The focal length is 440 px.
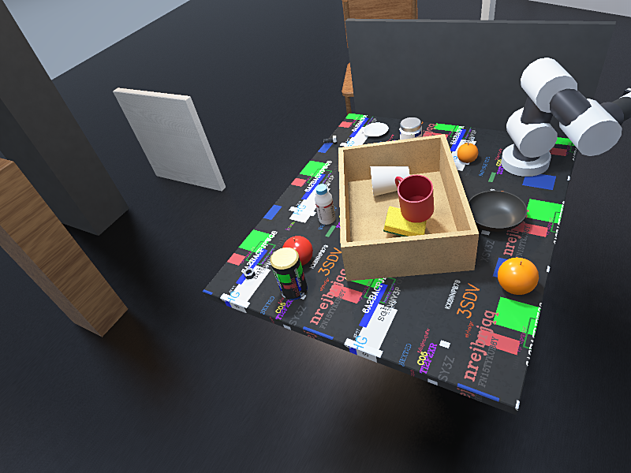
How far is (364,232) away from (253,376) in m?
0.97

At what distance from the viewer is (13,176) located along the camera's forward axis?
1607 mm

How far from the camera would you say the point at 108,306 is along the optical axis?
211.2 cm

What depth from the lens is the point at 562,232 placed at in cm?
211.3

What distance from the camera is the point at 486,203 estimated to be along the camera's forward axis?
116.5 centimetres

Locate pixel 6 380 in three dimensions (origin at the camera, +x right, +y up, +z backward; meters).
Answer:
(-1.426, -0.665, -2.037)

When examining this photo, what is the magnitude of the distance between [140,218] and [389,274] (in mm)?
2130

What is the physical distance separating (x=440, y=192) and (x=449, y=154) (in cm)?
12.0

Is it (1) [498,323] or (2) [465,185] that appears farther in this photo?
(2) [465,185]

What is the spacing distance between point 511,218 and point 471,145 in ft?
0.91

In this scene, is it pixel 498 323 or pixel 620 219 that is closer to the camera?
pixel 498 323

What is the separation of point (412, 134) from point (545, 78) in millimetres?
346

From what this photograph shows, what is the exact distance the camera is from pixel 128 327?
7.024 feet

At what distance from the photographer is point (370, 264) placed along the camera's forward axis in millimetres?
1028

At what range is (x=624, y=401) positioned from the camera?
1532 millimetres

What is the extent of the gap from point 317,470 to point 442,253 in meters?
0.99

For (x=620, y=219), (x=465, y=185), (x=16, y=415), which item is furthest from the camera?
(x=620, y=219)

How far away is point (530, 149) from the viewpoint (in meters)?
1.18

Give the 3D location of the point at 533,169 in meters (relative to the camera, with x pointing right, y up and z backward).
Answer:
(0.597, 0.185, -1.208)

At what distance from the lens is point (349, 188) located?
1.32 metres

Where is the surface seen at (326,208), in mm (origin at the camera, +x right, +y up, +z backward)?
(29, 75, -1188)

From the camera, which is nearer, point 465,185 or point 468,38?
point 465,185

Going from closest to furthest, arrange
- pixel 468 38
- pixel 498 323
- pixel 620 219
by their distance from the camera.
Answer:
pixel 498 323
pixel 468 38
pixel 620 219
